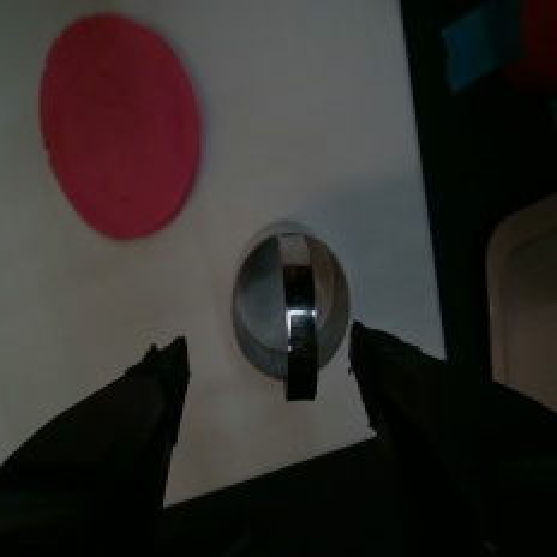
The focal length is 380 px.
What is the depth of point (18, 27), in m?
0.18
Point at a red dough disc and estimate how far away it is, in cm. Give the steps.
Location: (118, 126)
Edges: (45, 140), (198, 109)
Size in the image = sqrt((198 - 45)**2 + (140 - 109)**2) = 156 px
Physical size ~ 7.9 cm
Distance = focal length * physical size / size in the image = 380 * 7.9 / 156 = 19.2 cm
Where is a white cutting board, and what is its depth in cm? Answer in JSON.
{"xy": [255, 73], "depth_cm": 18.8}
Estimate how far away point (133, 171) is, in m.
0.19
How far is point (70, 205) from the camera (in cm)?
19.9
